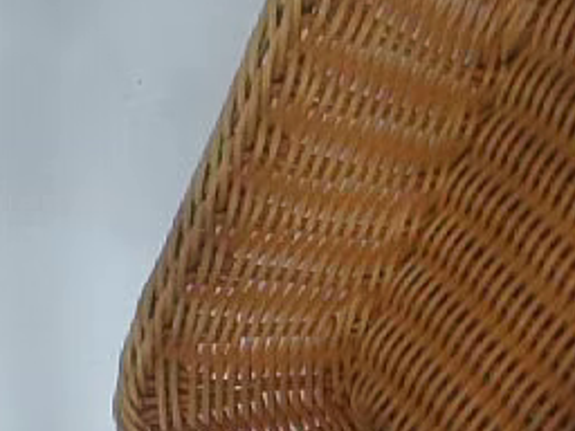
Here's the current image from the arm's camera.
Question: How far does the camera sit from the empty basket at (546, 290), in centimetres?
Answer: 35

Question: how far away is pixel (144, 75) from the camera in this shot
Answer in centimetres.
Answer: 53

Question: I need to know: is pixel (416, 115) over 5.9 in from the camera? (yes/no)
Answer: yes

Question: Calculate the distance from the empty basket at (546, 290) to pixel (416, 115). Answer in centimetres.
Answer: 7

